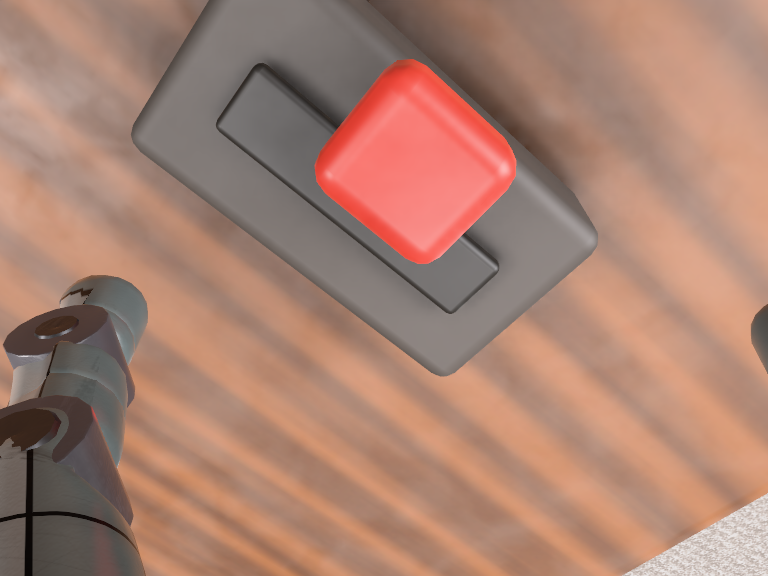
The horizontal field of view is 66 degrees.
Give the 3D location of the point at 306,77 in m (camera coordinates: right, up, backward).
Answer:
(-0.026, 0.070, -0.196)

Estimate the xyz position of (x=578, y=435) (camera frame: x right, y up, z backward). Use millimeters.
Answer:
(106, -80, -320)

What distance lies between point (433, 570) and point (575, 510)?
0.335 feet

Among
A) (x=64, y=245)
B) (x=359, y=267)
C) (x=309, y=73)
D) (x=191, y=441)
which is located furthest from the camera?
(x=191, y=441)

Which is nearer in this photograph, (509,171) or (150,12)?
(509,171)

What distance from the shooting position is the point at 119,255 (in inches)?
11.55

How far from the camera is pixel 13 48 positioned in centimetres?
25.1

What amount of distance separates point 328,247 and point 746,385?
0.225 metres

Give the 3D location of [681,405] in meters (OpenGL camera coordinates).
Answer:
(0.154, -0.061, -0.305)

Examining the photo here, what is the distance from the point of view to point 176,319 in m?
0.308

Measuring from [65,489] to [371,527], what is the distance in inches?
12.69

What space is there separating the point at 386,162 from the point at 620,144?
0.140m

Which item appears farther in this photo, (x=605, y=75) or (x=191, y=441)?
(x=191, y=441)

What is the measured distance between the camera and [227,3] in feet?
0.615

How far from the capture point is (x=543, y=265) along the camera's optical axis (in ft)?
0.720

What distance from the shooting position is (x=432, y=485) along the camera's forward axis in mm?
347

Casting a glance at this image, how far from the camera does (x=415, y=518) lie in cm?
36.1

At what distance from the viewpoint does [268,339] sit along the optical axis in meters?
0.309

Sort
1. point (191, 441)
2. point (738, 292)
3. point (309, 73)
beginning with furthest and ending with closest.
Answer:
point (191, 441) → point (738, 292) → point (309, 73)

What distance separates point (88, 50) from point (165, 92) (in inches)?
2.96

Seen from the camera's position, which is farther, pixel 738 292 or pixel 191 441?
pixel 191 441

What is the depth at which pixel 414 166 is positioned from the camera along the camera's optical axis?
0.151 metres

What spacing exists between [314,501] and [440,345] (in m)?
0.176
